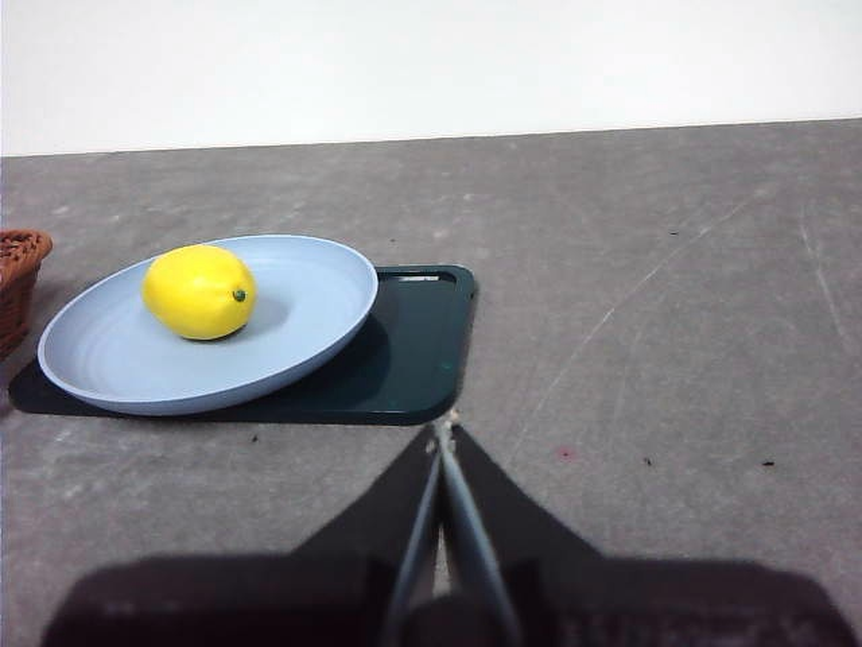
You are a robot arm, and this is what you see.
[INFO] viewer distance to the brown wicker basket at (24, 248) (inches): 15.4
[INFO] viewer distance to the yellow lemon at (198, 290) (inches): 13.7
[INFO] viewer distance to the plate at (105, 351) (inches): 14.6
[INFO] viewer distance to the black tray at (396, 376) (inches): 13.4
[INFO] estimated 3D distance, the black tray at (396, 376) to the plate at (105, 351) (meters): 0.182
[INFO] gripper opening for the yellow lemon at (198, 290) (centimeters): 6.6
